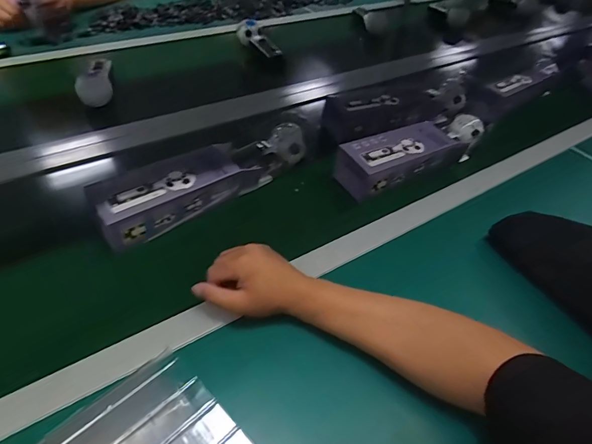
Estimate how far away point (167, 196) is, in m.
0.53
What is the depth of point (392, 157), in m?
0.63
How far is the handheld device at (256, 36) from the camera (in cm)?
101.1
